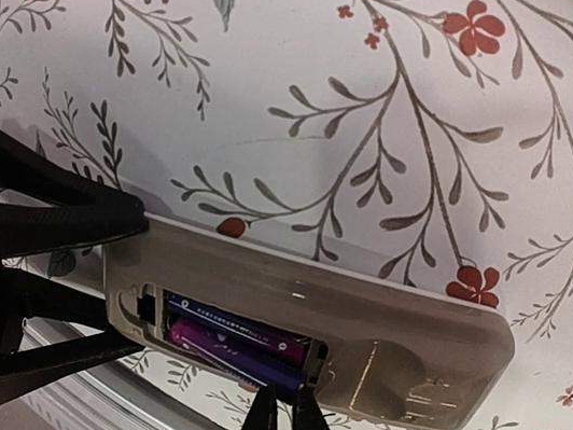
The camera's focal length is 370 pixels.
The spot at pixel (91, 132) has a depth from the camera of 4.7 inches.
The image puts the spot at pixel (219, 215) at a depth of 4.5 inches.
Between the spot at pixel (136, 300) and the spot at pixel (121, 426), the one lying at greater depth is the spot at pixel (121, 426).
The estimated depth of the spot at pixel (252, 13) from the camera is 3.6 inches.
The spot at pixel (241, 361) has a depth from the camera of 3.9 inches.
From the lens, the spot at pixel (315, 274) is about 3.9 inches away.
